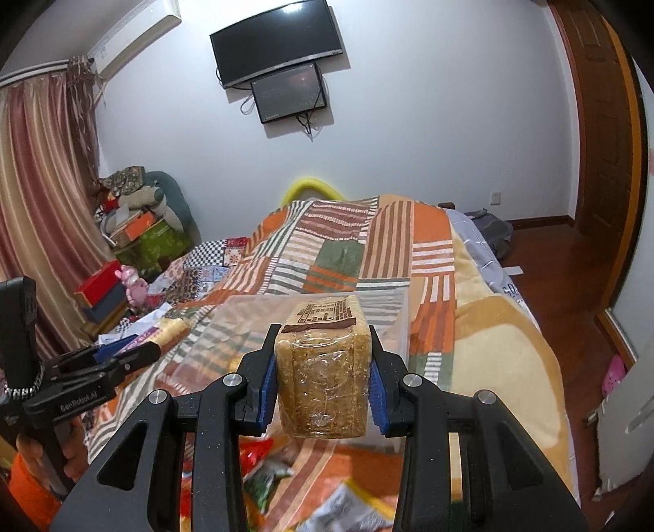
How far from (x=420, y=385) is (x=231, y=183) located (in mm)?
1726

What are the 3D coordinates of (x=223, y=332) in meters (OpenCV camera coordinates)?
(-0.164, 0.102, 0.401)

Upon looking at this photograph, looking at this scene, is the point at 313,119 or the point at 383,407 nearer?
the point at 383,407

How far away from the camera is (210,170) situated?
1.506 metres

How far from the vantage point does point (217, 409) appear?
61 millimetres

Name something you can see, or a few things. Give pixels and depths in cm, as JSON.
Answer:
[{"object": "tan wrapped cake block", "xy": [322, 380], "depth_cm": 9.0}]

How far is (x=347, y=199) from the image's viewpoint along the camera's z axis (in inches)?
60.90

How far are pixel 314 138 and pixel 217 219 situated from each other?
0.902 meters

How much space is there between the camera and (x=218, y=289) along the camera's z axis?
24.37 inches

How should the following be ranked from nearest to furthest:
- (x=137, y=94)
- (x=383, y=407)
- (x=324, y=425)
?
(x=383, y=407)
(x=324, y=425)
(x=137, y=94)

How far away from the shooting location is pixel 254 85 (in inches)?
44.12

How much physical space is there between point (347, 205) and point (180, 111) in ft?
4.779

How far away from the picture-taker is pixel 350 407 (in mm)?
91

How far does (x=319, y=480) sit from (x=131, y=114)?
90.99 inches

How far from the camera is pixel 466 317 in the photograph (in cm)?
29.1

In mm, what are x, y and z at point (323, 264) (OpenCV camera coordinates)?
(10, -19, 605)

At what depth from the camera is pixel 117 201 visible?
140.8cm

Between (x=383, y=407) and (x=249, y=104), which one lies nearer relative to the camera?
(x=383, y=407)
